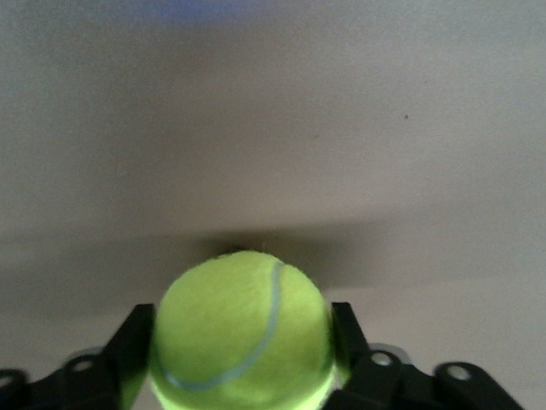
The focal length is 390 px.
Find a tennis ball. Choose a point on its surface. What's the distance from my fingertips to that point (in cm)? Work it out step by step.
Where the fingertips would meet: pixel (243, 318), depth: about 16.4 cm
Tennis ball: pixel (240, 343), depth: about 11.8 cm
Forward = object depth - fingertip depth = 11.8 - 16.4 = -4.6 cm
Right of the fingertips: about 0.2 cm
Down from the fingertips: about -0.9 cm
Distance = sqrt(forward^2 + right^2 + down^2) = sqrt((-4.6)^2 + 0.2^2 + (-0.9)^2) = 4.7 cm
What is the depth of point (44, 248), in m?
0.16
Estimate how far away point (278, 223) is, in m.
0.16
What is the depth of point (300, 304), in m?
0.13
